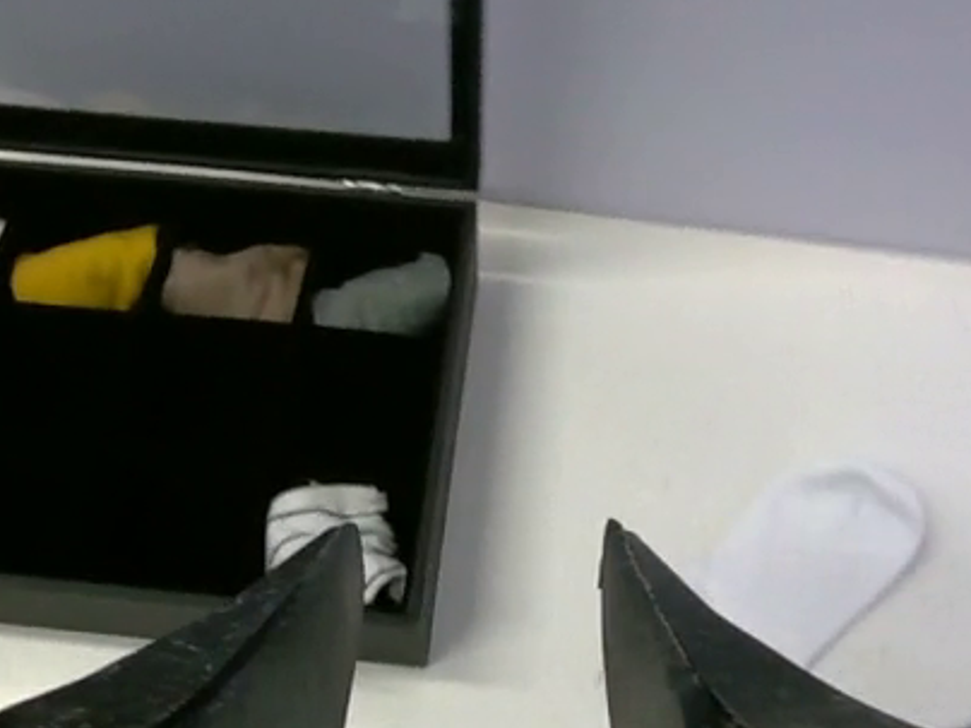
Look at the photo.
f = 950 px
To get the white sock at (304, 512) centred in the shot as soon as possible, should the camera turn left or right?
Left.
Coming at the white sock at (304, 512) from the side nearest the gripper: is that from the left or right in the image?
Right.
